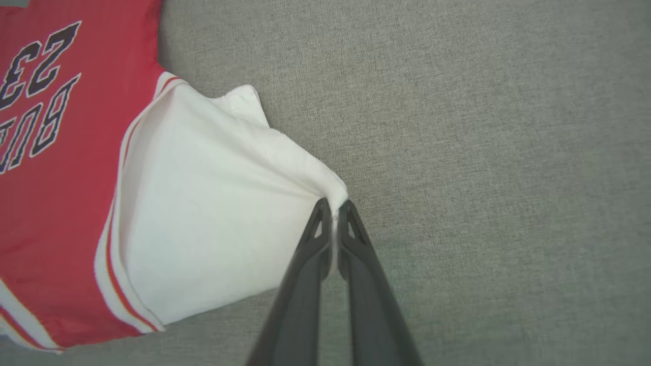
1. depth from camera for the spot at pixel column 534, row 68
It's roughly 0.145 metres from the lens.
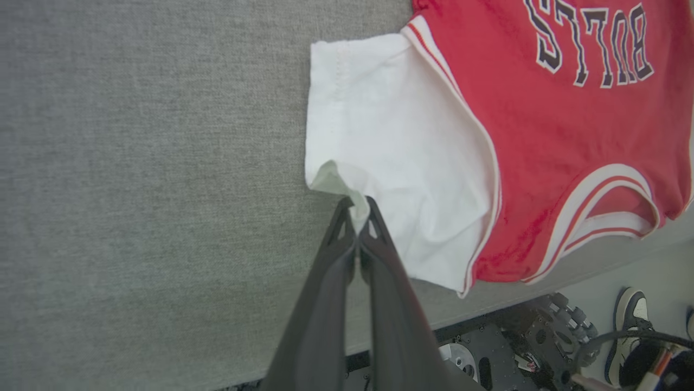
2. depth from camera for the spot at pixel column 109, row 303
It's roughly 0.114 metres from the lens.
